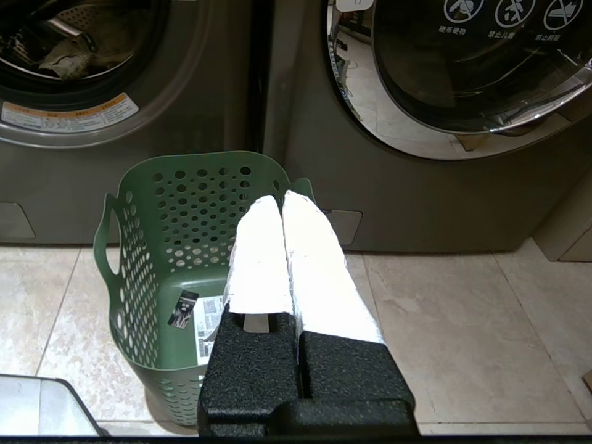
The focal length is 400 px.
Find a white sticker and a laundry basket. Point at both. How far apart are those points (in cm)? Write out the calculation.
White sticker: at (88, 119), depth ≈ 69.0 cm
Laundry basket: at (187, 195), depth ≈ 74.5 cm
Difference across the image ≈ 20.8 cm
Depth difference = 74.5 − 69.0 = 5.5 cm
Distance = √(difference across the image² + depth difference²) = √(20.8² + 5.5²) = 21.5 cm
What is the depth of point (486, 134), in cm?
68.4
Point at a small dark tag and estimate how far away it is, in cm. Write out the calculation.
Position in the image: (184, 307)
Opposite edges: (176, 327), (191, 292)
Size in the image = √((191 − 176)² + (327 − 292)²) = 38 px
Real size ≈ 8.3 cm
Depth = focal length × real size ÷ size in the image = 400 × 8.3 ÷ 38 = 87.4 cm
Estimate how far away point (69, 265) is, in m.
0.903
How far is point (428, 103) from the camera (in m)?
0.667
